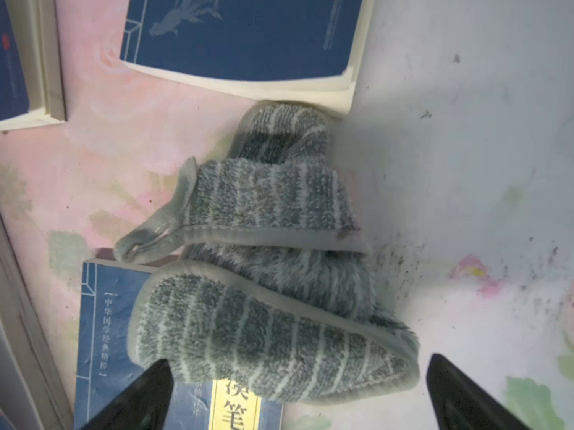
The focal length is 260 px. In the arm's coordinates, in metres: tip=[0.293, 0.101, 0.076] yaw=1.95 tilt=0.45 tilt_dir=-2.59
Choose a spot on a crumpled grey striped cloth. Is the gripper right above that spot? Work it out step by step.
Crumpled grey striped cloth: at (267, 205)
Going straight down, the gripper lands at: (292, 352)
Offset right in the image ≈ -0.011 m
Offset up in the image ≈ 0.054 m
Image right, in the arm's axes = (cos(yaw), sin(yaw)) = (cos(1.95), sin(1.95)) = (-0.370, 0.929)
Image up, in the arm's axes = (-sin(yaw), cos(yaw)) = (-0.929, -0.370)
Move = offset right * image right + offset up * image up = -0.011 * (-0.370, 0.929) + 0.054 * (-0.929, -0.370) = (-0.046, -0.030) m
Goal = tip + move = (0.293, 0.101) + (-0.046, -0.030) = (0.247, 0.071) m
Distance to move = sqrt((-0.046)^2 + (-0.030)^2) = 0.055 m
Lined up (within 0.02 m)? 0.055 >= 0.02, so no
